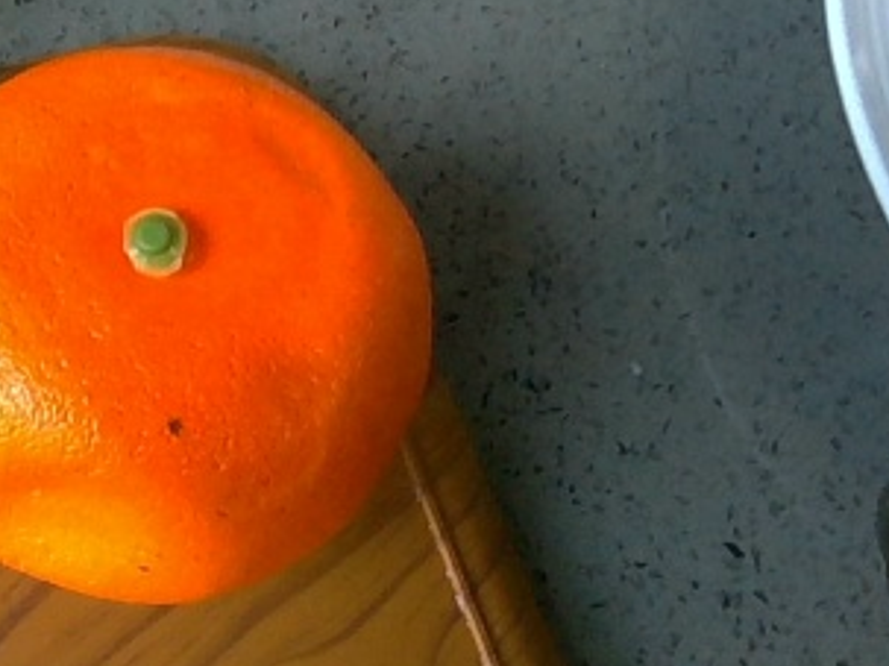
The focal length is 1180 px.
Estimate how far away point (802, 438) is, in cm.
21.7
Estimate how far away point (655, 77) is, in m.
0.245
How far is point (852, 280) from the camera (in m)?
0.232
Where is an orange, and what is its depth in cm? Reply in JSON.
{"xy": [154, 318], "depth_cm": 13.3}
